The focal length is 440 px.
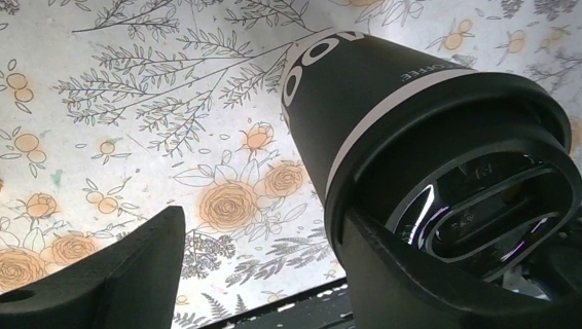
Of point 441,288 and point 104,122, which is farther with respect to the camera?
point 104,122

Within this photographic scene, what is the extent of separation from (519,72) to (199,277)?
27.0cm

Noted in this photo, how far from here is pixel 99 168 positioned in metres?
0.262

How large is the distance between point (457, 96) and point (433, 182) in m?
0.027

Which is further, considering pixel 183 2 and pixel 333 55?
pixel 183 2

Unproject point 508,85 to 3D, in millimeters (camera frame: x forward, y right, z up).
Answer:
(135, 65, 24)

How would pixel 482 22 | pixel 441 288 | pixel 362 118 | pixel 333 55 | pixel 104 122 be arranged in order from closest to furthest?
pixel 441 288 → pixel 362 118 → pixel 333 55 → pixel 104 122 → pixel 482 22

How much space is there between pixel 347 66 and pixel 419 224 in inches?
2.94

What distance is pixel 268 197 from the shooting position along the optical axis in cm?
30.8

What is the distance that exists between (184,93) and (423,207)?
0.162 metres

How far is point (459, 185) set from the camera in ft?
0.454

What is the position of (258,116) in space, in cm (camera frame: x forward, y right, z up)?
(27.2, -2.0, 3.0)

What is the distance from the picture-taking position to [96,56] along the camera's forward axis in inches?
8.96

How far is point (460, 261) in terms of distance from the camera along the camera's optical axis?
15.7 cm

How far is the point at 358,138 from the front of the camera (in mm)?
140

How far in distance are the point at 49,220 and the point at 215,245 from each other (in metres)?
0.110

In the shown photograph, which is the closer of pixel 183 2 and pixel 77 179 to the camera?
pixel 183 2

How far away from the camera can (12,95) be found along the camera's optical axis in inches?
8.92

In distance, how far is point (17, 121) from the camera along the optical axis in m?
0.235

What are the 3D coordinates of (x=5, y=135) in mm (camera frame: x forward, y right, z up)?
(237, -159, 16)

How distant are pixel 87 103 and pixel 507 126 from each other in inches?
8.21

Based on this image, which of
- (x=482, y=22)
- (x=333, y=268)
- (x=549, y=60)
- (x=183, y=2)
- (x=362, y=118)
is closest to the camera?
(x=362, y=118)

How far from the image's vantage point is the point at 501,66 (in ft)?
0.985
